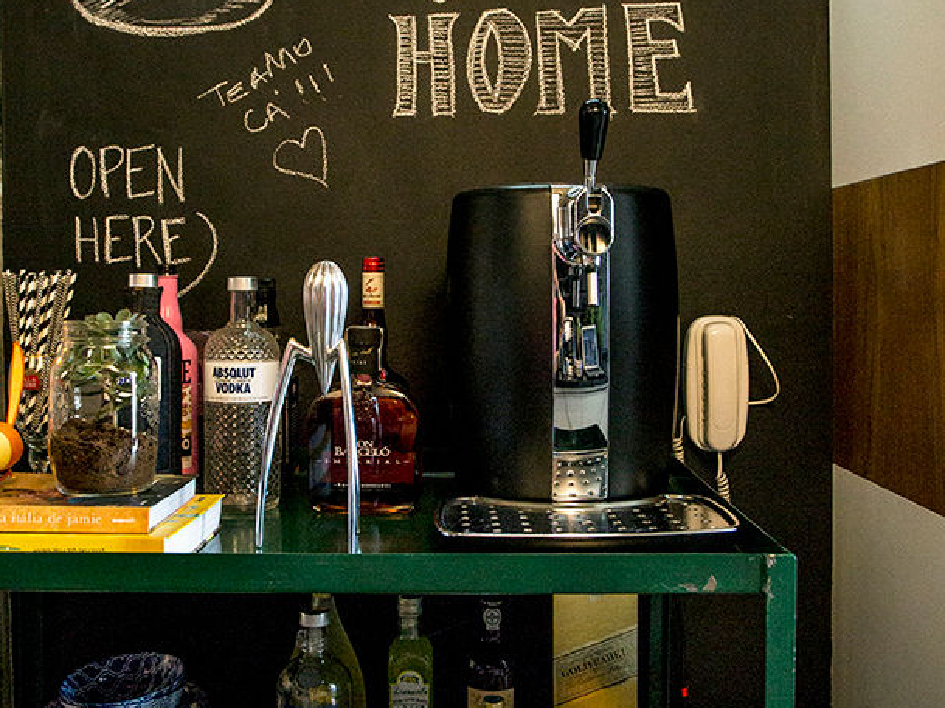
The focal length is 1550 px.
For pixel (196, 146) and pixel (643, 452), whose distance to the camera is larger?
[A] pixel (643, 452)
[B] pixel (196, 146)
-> [B] pixel (196, 146)
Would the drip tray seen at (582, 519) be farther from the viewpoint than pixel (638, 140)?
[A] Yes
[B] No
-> [B] No
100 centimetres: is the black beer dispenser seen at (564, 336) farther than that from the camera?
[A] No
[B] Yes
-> [B] Yes
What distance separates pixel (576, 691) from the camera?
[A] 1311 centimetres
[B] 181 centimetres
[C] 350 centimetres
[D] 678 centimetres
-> [B] 181 centimetres
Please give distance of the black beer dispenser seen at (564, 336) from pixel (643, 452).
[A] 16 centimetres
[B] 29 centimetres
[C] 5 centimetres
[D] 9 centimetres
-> [A] 16 centimetres
